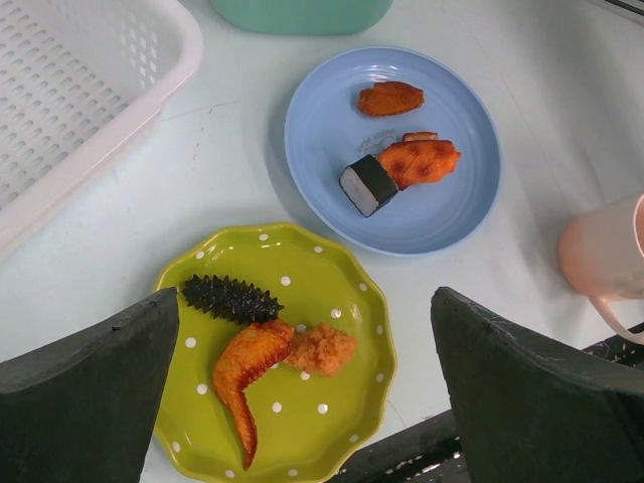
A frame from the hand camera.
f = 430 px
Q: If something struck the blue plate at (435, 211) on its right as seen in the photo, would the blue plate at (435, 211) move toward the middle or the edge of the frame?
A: The middle.
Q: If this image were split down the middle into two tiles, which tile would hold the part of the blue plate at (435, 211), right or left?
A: Right.
